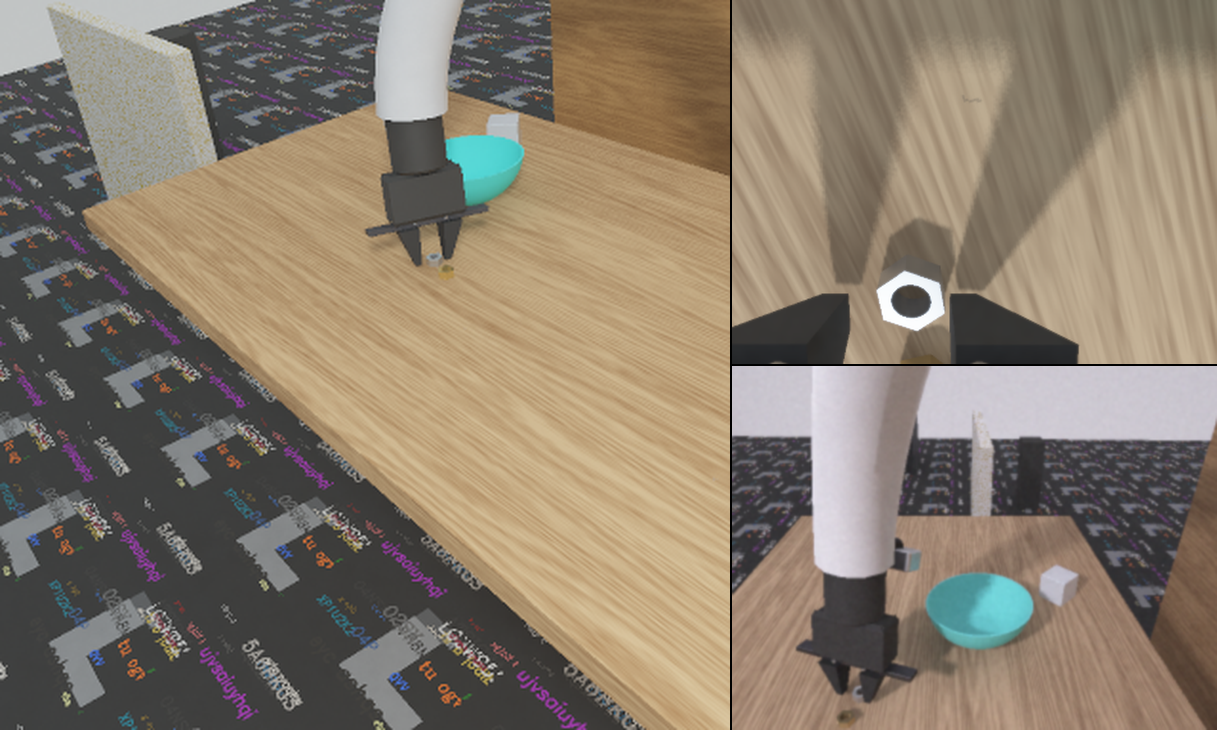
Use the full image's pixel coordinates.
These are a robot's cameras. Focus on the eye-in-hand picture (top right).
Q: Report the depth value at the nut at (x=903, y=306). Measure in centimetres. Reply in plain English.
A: The distance between the lens and the nut at (x=903, y=306) is 13.9 cm.
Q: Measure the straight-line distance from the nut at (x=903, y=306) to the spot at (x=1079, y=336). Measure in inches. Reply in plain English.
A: A straight line from the nut at (x=903, y=306) to the spot at (x=1079, y=336) would be 2.0 in long.
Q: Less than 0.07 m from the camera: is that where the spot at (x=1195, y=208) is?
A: No.
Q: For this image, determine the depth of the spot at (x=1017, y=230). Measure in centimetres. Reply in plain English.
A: Looking through the camera, the spot at (x=1017, y=230) is about 13.6 cm away.
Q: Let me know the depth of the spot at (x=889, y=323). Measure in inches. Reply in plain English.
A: Seen from the camera, the spot at (x=889, y=323) lies at a depth of 5.8 in.
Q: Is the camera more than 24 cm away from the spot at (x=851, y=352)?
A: No.
